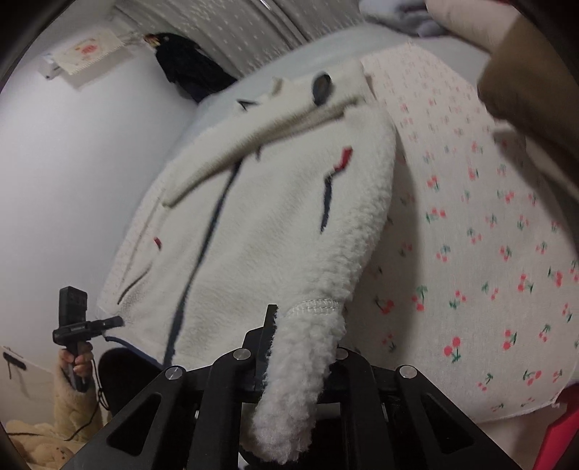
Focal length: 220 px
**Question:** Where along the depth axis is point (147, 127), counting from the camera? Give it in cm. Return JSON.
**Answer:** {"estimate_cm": 143.7}

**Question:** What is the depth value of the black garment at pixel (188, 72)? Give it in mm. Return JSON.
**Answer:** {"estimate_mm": 1491}

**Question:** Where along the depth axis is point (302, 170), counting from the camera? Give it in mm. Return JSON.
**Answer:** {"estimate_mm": 245}

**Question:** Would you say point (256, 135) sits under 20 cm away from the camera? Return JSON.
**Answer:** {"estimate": false}

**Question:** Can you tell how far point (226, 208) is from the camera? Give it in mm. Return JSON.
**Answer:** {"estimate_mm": 300}

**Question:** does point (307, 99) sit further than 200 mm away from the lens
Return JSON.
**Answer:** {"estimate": true}

